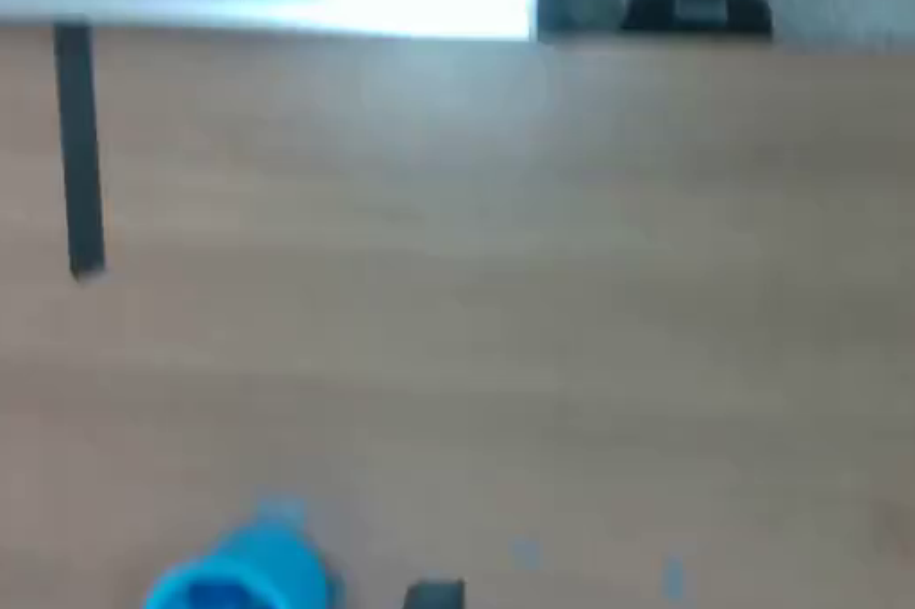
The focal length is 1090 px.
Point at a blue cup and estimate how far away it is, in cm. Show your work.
Position in the image: (254, 567)
Edges: (154, 587), (331, 587)
Size in the image = 331 − 154 = 177 px
True size ≈ 10.8 cm
Depth = focal length × true size ÷ size in the image = 1090 × 10.8 ÷ 177 = 66.5 cm
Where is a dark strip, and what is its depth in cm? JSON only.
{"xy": [72, 38], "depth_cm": 66.5}
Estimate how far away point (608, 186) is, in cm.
64.0
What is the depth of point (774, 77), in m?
0.616
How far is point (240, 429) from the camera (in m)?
0.699
